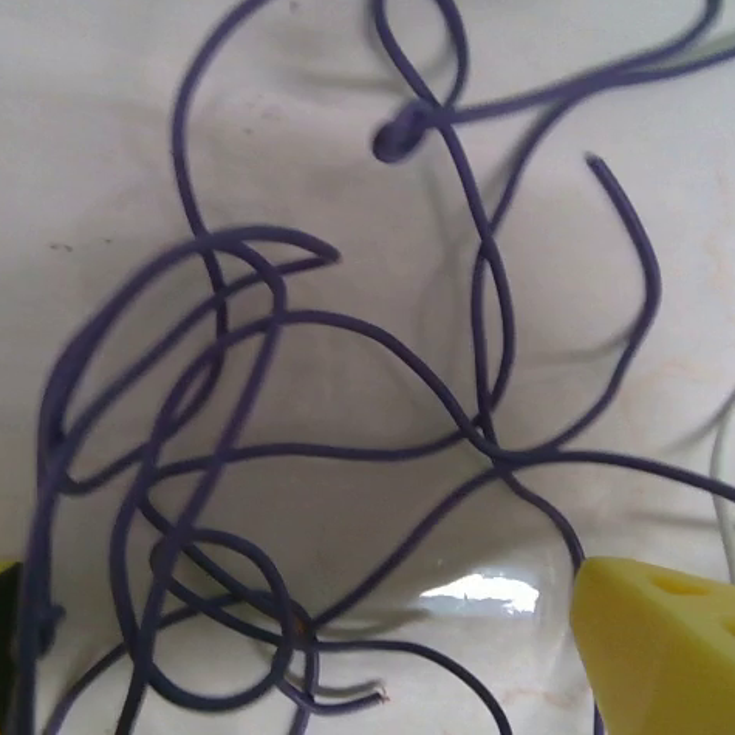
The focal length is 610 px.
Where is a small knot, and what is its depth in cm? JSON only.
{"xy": [398, 138], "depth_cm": 9.1}
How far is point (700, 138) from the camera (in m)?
0.100
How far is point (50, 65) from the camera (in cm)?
8.1
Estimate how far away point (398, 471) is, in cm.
9.9
